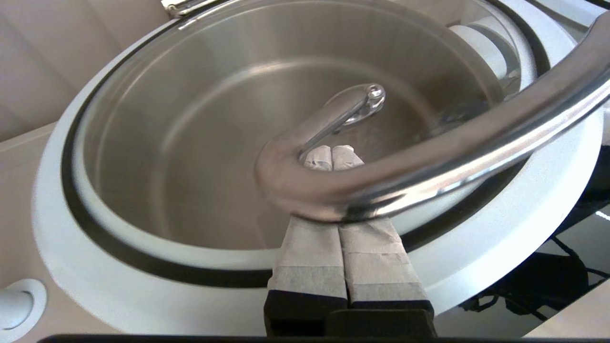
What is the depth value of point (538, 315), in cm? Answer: 26.9 centimeters.
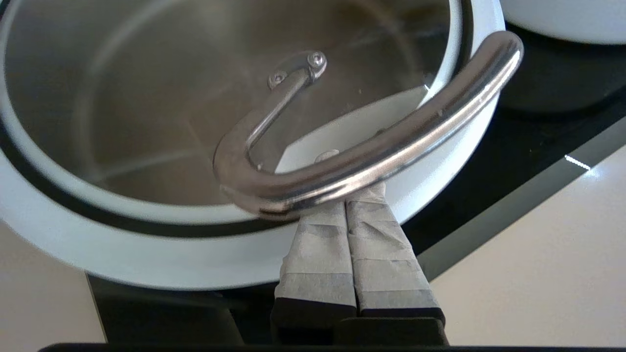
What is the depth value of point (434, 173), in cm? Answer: 15.1 centimeters.
